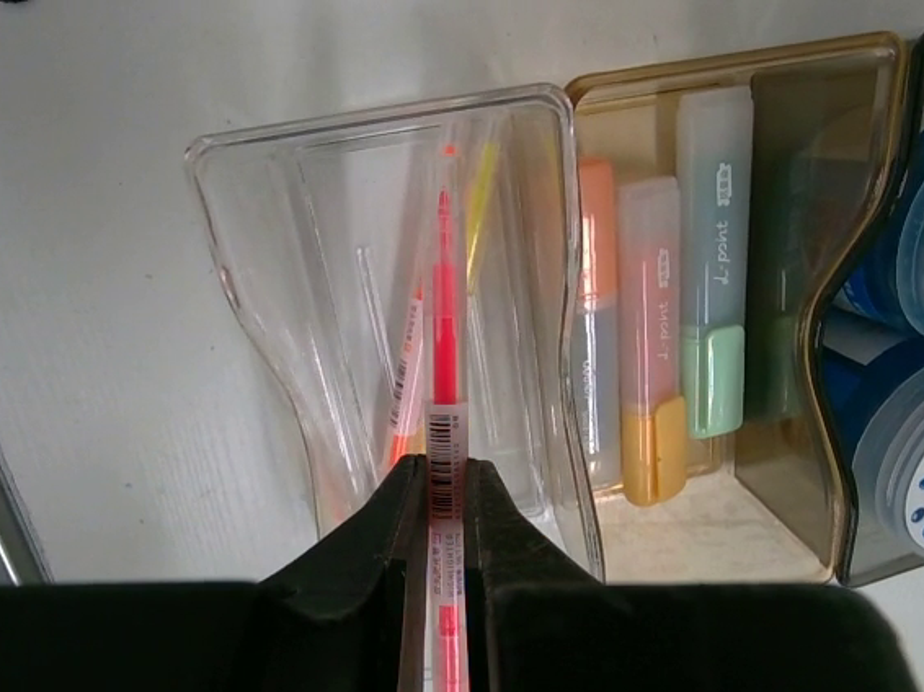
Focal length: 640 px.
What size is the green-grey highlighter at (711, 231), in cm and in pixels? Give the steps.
True size ≈ 11.4 cm
Opposite edges: (704, 438), (716, 89)
Apparent size = √((716 − 704)² + (438 − 89)²) = 349 px
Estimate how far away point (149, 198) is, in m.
0.186
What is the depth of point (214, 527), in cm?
23.4
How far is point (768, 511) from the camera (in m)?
0.234
